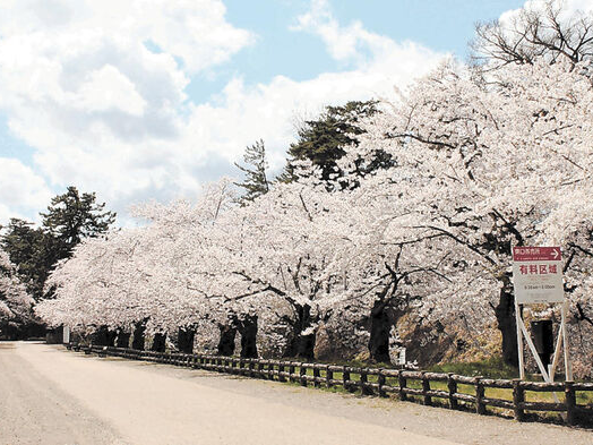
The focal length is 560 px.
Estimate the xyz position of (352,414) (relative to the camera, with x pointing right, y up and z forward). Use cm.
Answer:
(117, -401, 1163)

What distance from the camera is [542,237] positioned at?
37.2ft

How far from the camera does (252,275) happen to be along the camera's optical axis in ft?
69.6

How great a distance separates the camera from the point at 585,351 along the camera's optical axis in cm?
1483

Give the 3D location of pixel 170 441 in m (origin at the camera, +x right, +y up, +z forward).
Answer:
(-1.94, -3.37, 8.71)

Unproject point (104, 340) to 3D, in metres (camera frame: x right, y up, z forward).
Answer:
(-17.26, -10.61, 51.18)

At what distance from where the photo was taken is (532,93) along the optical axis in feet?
44.6

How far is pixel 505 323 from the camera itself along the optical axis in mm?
14515

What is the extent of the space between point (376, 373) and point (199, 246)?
14801 millimetres

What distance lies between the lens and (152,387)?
1757 centimetres

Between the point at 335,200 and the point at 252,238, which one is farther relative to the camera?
the point at 252,238

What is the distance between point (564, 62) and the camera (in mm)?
18217

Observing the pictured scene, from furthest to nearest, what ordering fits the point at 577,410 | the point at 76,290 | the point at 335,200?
1. the point at 76,290
2. the point at 335,200
3. the point at 577,410

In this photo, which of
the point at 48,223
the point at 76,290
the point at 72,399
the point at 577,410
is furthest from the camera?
the point at 48,223

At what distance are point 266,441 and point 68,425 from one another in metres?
4.17

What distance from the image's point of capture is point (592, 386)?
959cm

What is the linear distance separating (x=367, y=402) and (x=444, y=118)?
8.88 m

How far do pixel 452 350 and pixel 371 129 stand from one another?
1132 cm

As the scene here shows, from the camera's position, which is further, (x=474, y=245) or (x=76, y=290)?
(x=76, y=290)

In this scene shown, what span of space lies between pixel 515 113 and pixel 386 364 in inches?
343

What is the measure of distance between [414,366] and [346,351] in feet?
30.5

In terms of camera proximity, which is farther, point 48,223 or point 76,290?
point 48,223

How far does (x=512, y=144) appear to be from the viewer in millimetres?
13492
